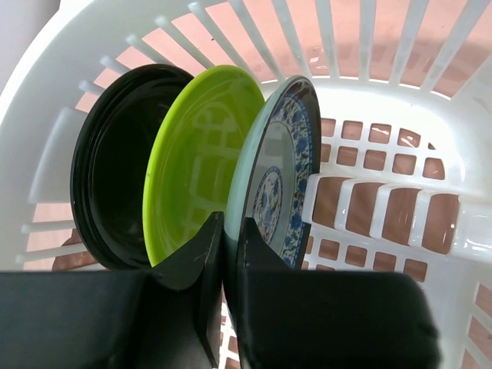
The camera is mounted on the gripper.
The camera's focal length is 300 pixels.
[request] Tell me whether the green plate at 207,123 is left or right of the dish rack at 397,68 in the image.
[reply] left
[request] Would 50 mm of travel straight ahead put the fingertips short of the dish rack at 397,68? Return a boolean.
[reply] true
